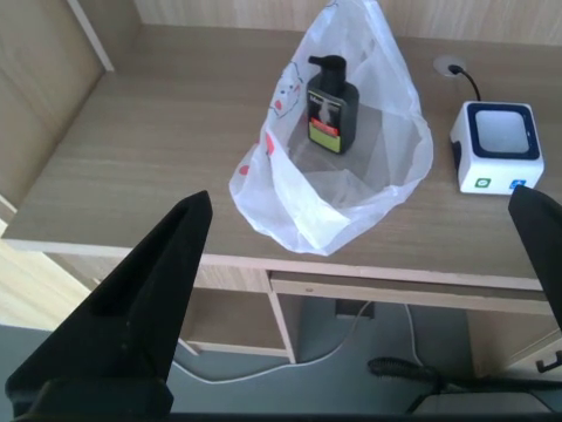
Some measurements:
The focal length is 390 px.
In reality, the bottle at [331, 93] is 2.6 inches wide.
